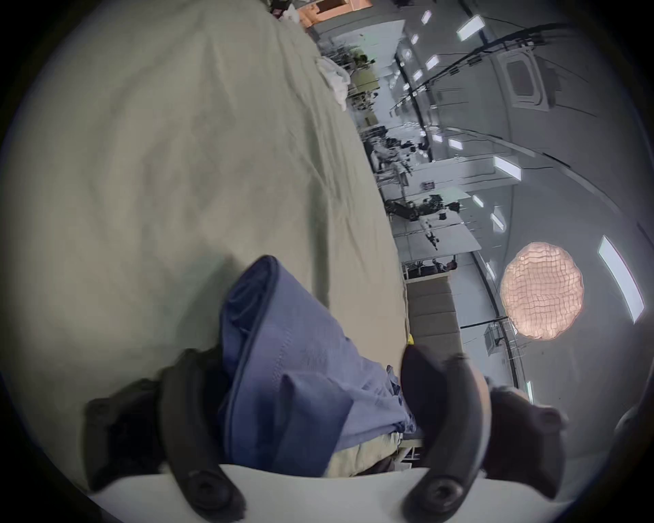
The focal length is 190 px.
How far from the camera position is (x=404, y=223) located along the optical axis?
13.046 ft

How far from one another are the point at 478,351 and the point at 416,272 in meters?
4.79

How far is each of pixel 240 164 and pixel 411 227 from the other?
4.11 m

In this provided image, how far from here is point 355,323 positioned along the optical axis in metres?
0.32

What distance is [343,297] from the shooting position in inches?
11.12

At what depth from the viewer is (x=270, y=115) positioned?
0.18 metres

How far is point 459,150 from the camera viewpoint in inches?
203.60

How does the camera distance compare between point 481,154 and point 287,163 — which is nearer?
point 287,163

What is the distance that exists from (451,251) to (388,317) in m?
2.74

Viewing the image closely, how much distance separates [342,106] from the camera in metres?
0.62

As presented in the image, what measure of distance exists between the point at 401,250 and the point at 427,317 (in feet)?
7.80

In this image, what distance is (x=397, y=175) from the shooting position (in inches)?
147.98

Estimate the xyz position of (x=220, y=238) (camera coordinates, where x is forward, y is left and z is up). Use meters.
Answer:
(0.109, 0.067, 0.015)

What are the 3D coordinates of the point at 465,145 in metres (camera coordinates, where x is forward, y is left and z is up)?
(4.878, -4.892, 4.135)

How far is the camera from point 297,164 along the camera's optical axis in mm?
222

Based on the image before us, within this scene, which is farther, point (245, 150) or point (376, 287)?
point (376, 287)

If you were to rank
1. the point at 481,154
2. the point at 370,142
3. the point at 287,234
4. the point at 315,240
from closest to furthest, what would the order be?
the point at 287,234
the point at 315,240
the point at 370,142
the point at 481,154

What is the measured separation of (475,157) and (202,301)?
740.1cm

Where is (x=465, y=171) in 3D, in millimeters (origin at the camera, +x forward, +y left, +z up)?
(4645, -4346, 2857)

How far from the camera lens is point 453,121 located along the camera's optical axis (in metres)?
4.89

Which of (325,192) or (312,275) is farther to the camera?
(325,192)

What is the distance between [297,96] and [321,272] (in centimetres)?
31.1

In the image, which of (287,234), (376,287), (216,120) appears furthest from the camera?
(376,287)
